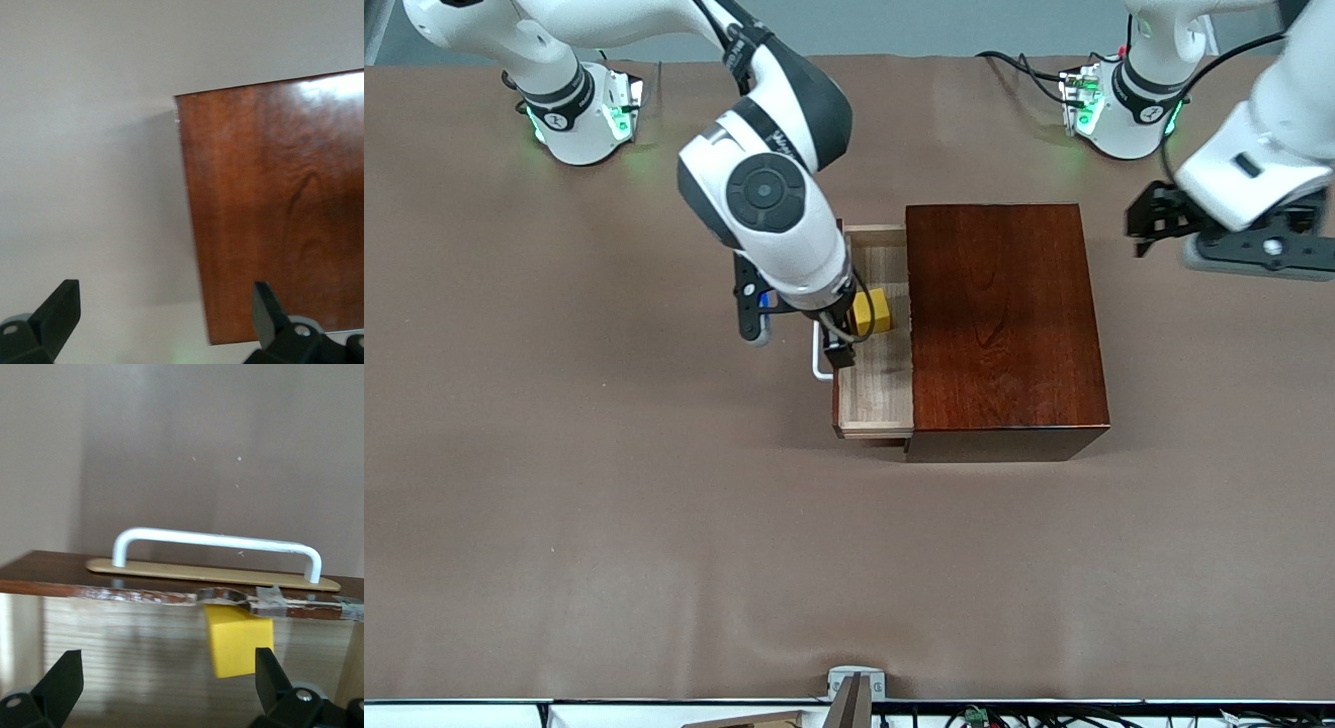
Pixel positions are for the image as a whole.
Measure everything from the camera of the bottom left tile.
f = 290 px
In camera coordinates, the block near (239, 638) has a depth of 22.2 centimetres.
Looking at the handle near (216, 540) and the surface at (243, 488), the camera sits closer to the handle near (216, 540).
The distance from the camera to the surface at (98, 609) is 26.5 centimetres.
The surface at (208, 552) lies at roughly 38.3 centimetres from the camera.
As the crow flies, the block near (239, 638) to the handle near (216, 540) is 7.7 centimetres.
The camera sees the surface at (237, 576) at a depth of 23.2 centimetres.
